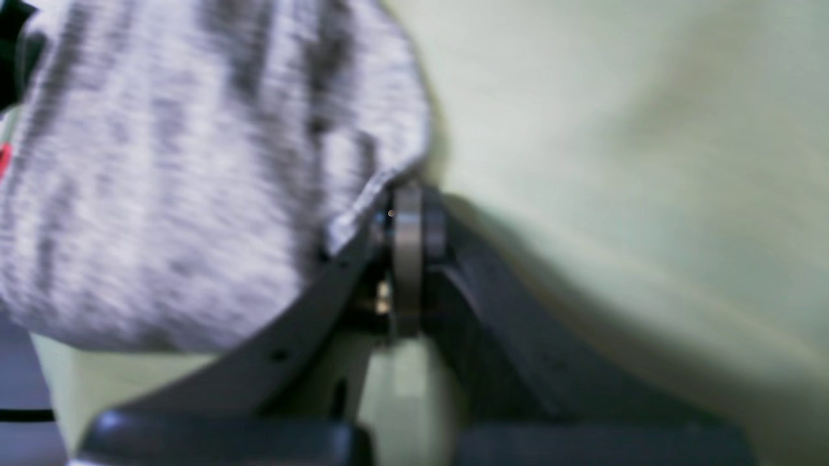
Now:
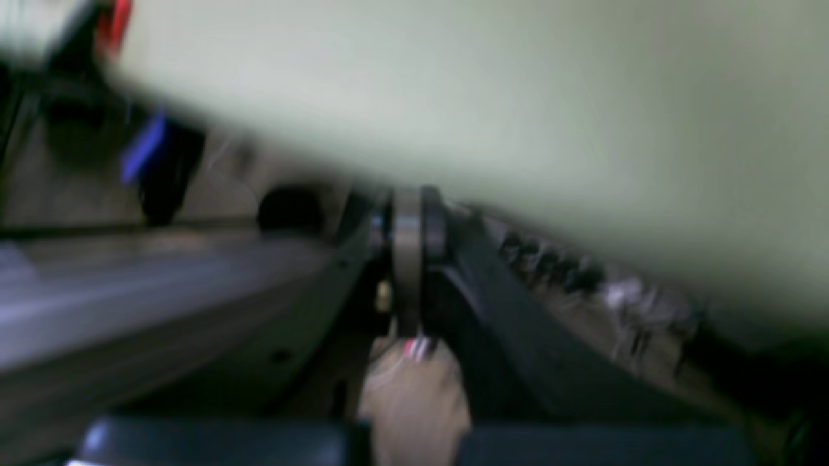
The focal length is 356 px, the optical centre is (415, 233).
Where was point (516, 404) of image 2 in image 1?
on the gripper
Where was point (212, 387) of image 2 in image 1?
on the gripper
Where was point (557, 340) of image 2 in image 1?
on the gripper
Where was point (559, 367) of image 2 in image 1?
on the gripper
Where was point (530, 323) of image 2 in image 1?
on the gripper
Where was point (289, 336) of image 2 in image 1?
on the gripper
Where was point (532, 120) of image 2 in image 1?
out of view
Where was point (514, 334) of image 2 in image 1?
on the gripper
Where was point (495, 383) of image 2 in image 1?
on the gripper
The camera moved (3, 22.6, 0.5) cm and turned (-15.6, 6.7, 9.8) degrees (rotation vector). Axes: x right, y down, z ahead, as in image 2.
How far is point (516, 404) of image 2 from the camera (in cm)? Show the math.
In image 1: it moves with the camera, so can't triangulate
Depth by eye ~ 5.7 cm
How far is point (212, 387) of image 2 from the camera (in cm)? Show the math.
In image 1: it moves with the camera, so can't triangulate
Depth by eye ~ 4.9 cm
